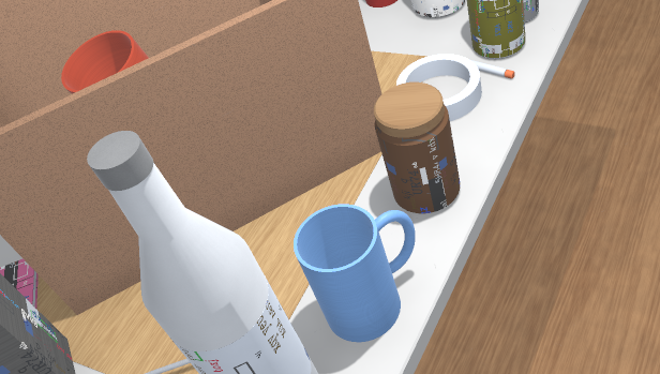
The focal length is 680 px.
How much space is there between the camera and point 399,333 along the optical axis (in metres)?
0.60

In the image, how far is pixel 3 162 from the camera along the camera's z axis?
22.94 inches

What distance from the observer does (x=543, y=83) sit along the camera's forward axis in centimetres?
78.7

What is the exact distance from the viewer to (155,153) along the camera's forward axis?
64.0 centimetres

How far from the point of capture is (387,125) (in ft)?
2.00

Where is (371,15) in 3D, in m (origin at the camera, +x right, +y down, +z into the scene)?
(0.059, -0.243, 0.961)

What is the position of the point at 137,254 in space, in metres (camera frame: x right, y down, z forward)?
(-0.193, 0.068, 0.701)

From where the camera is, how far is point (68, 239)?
65.4 cm

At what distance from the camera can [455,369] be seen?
138.8 centimetres

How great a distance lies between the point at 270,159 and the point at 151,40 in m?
0.26

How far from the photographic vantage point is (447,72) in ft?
2.70

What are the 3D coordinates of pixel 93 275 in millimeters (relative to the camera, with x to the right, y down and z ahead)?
(-234, 88, 693)

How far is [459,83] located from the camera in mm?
813
